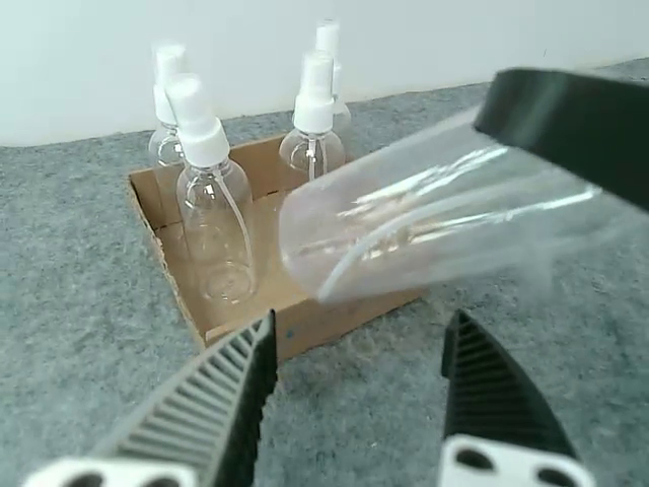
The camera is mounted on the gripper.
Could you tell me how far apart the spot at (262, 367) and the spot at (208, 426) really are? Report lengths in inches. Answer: about 1.1 in
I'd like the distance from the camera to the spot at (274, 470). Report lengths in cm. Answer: about 21.7 cm
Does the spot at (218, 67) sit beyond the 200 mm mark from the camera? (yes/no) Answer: yes
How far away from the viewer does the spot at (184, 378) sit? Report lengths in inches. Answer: about 3.9 in
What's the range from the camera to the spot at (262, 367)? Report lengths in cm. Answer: about 11.3 cm
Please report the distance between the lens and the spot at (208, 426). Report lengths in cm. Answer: about 8.6 cm
